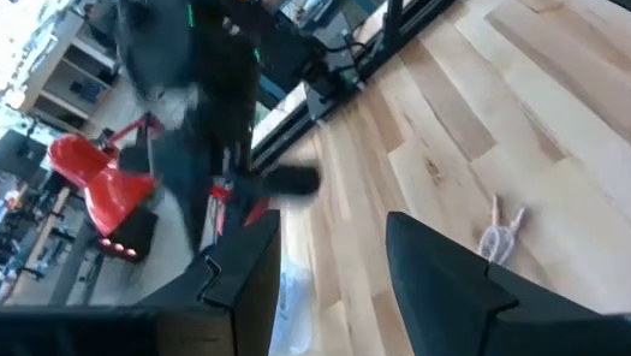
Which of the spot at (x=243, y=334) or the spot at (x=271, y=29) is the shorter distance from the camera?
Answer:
spot at (x=243, y=334)
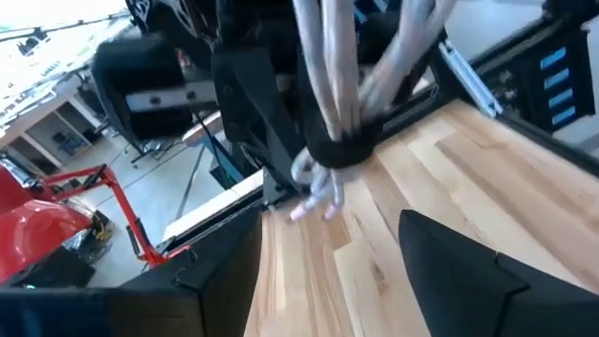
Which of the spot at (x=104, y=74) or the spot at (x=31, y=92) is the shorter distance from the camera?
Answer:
spot at (x=104, y=74)
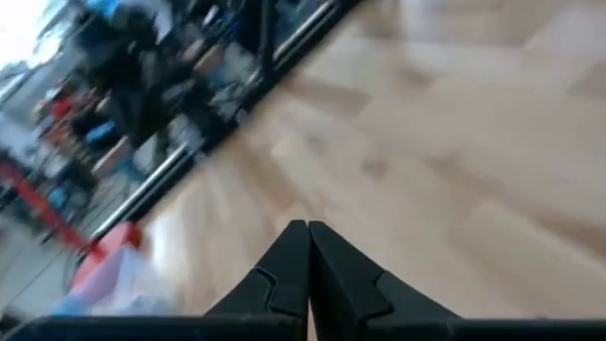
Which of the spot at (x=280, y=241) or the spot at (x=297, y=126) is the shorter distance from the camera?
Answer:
spot at (x=280, y=241)
